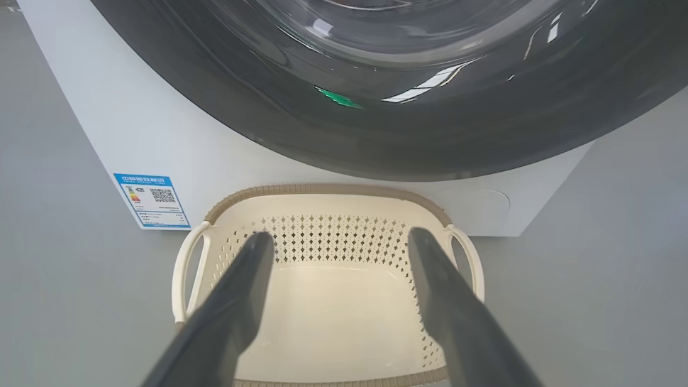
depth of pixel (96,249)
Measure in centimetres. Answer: 48.8 cm
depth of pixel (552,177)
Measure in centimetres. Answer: 44.4 cm
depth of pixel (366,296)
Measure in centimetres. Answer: 48.3 cm
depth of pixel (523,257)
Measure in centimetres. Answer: 53.6 cm
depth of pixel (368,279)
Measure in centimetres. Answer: 50.1 cm
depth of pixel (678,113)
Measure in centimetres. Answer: 89.3 cm
